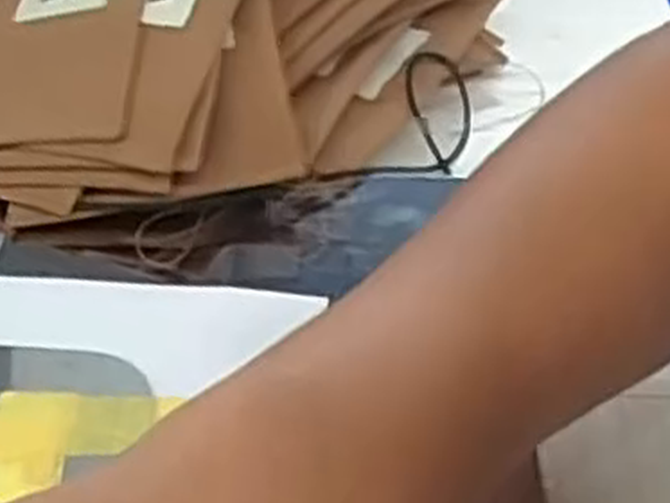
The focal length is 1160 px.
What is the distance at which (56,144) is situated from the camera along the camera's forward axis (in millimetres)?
431

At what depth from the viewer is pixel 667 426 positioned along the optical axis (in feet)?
1.27

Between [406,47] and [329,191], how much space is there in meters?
0.12

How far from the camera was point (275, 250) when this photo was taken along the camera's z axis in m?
0.45

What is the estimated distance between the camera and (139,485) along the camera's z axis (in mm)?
218

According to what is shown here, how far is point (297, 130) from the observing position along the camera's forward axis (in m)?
0.45

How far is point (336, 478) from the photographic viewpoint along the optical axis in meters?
0.23

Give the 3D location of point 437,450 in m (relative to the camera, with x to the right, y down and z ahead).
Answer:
(0.022, 0.042, 0.241)

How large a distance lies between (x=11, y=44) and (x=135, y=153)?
0.08 meters

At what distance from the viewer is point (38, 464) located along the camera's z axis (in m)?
0.35

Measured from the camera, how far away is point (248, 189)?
430mm

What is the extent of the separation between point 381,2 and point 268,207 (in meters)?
0.12

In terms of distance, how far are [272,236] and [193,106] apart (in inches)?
2.28

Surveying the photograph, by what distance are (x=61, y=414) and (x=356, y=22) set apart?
0.742ft

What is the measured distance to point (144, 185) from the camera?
0.42 metres

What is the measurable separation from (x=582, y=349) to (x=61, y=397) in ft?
0.56

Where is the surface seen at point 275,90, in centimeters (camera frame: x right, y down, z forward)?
(-2.3, -6.2, 45.3)

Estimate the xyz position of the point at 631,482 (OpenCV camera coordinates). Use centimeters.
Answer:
(9.5, 7.4, 36.6)
